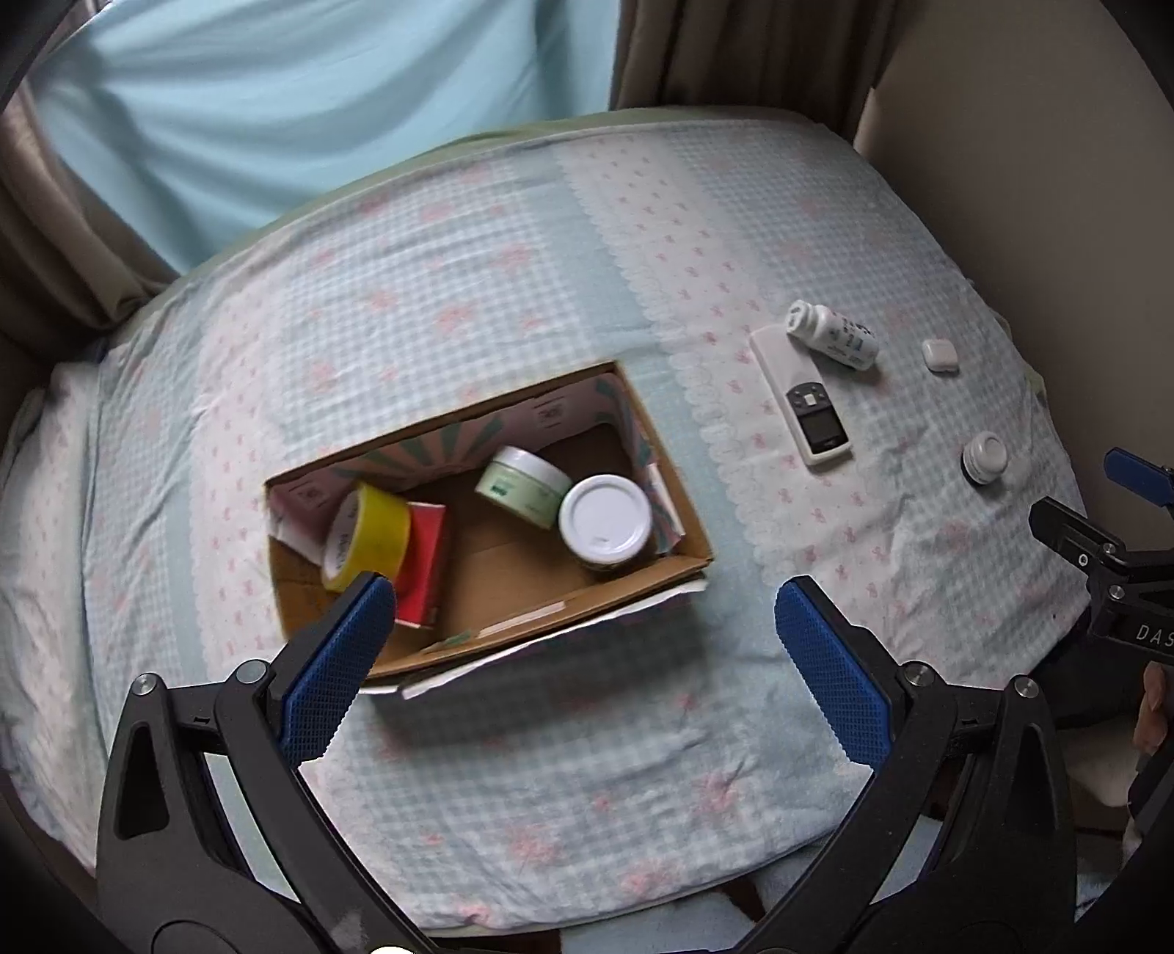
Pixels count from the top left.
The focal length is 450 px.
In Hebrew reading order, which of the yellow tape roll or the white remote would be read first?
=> the white remote
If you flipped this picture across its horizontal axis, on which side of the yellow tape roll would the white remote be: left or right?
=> right
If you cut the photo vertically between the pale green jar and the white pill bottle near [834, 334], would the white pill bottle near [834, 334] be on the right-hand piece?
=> yes
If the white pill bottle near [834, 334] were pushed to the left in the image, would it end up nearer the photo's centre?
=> yes
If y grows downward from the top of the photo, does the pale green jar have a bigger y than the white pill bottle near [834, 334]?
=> yes
